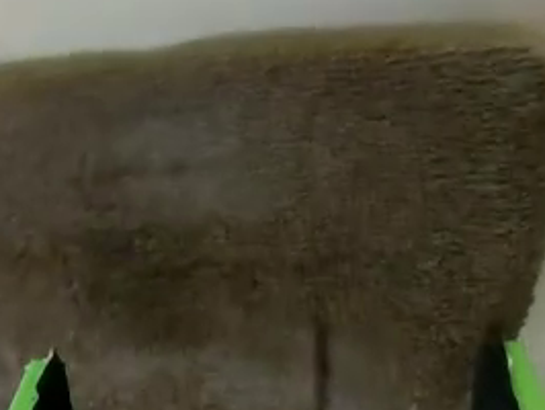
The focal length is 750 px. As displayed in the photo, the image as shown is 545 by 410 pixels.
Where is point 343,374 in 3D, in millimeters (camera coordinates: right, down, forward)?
(17, 38, 165)

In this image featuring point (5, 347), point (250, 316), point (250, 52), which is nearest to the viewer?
point (250, 52)

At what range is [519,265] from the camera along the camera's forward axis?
14.3cm

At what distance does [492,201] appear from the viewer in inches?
5.41

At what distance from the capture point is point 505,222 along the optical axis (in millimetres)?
139

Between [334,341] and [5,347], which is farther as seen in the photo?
[5,347]

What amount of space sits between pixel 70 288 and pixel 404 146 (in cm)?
8.8

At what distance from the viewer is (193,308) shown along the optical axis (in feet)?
0.551

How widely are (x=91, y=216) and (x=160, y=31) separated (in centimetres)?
4.5

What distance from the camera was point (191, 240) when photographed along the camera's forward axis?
16.0 cm

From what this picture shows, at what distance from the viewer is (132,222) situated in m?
0.161

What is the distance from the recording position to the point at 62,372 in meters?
0.133

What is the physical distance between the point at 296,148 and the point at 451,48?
35 mm

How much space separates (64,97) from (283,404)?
87 millimetres

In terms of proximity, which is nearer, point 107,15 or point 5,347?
point 107,15

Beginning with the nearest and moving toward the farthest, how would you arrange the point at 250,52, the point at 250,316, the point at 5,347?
the point at 250,52, the point at 250,316, the point at 5,347

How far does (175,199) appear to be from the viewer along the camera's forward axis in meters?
0.156

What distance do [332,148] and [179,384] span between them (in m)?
0.075

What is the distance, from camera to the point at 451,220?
0.141 m

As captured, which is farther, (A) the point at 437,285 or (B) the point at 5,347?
(B) the point at 5,347

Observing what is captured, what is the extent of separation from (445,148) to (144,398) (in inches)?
3.92

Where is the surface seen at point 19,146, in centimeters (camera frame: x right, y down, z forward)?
(-5.6, -1.3, 15.8)

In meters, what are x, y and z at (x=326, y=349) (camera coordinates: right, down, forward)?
(0.013, 0.032, 0.163)
